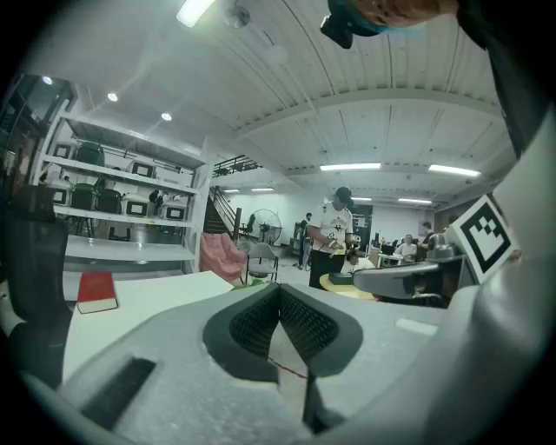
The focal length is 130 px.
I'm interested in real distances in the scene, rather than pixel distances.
[request] Tell me how far it is between point (315, 159) and point (219, 204). Round it. Reply in plain English.
[reply] Around 16 feet.
[request] From this vantage point, how far off is point (221, 202)? Round it. Reply in plain English.
[reply] It's roughly 20 feet from the lens.
[request] Depth-wise, which is further back, point (222, 162) or point (315, 159)? Reply in plain English.
[reply] Farther: point (222, 162)
[request] Between point (190, 140) and point (341, 131), which is nearer the lens? Reply in plain English.
[reply] Point (341, 131) is nearer the lens.
[request] What is the distance between the camera and point (219, 204)? Round it. Reply in plain English.
[reply] Approximately 20 feet.
[request] Tell me the distance from the viewpoint to point (288, 116). Round it. Reply in plain English.
[reply] The depth is 5 feet.
